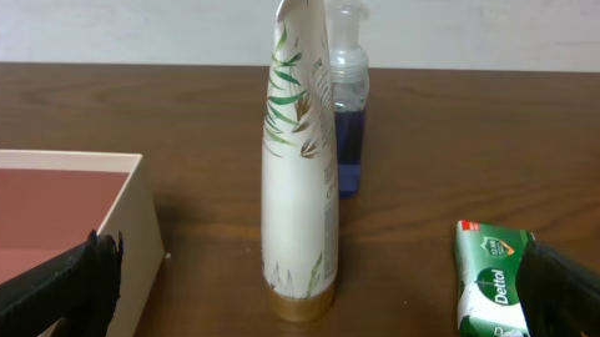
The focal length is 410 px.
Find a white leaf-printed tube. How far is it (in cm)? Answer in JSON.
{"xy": [301, 150], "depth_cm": 19.9}
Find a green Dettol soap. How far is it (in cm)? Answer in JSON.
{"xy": [492, 298], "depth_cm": 25.2}
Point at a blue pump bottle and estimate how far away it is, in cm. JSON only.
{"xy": [347, 99], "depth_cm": 32.0}
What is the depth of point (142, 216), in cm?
26.3
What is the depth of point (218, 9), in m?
0.562
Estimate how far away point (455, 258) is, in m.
0.301
